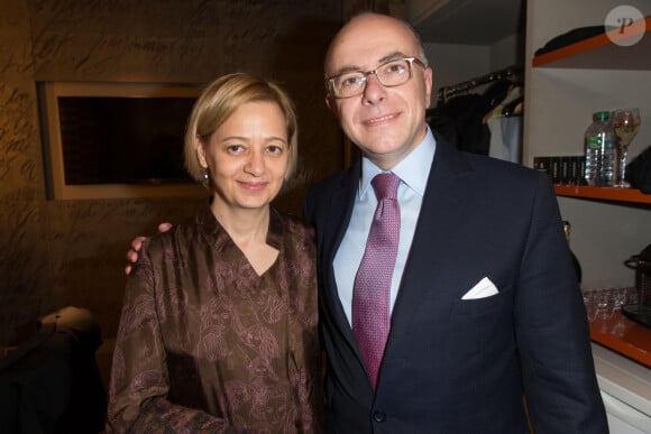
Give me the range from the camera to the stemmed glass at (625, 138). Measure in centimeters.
127.9
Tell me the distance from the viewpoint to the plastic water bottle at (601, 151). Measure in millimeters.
1312
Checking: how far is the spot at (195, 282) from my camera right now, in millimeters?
1039
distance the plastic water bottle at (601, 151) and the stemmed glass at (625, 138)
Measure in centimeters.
5.9
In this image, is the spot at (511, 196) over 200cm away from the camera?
no
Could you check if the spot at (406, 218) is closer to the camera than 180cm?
yes
